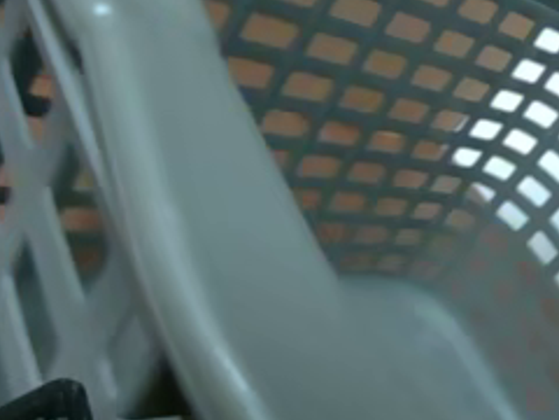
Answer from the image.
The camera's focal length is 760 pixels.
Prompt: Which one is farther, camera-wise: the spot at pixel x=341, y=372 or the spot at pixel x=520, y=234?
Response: The spot at pixel x=520, y=234, it's more distant.

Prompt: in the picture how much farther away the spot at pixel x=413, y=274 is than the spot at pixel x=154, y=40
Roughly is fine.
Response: Estimated 44 cm.

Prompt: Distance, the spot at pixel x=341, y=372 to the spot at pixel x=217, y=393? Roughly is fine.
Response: That's roughly 1 cm.

